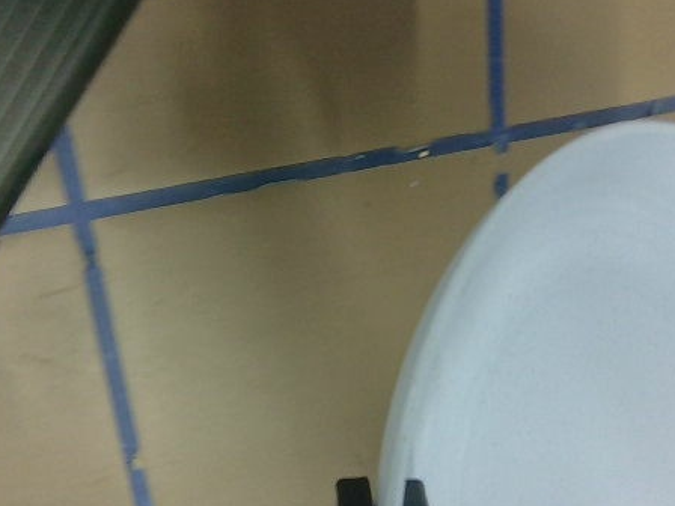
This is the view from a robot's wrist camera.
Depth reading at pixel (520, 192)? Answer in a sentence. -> Pixel (520, 192) is at a depth of 0.156 m.
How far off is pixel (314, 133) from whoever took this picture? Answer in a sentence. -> From the look of it, pixel (314, 133) is 0.393 m from the camera.
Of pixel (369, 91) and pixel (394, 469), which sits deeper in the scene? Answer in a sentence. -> Of pixel (369, 91) and pixel (394, 469), the more remote from the camera is pixel (369, 91).
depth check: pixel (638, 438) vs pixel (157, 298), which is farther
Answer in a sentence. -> Depth comparison of pixel (638, 438) and pixel (157, 298): the farther is pixel (157, 298).
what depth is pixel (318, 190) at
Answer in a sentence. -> From the viewpoint of this photo, pixel (318, 190) is 0.402 m away.
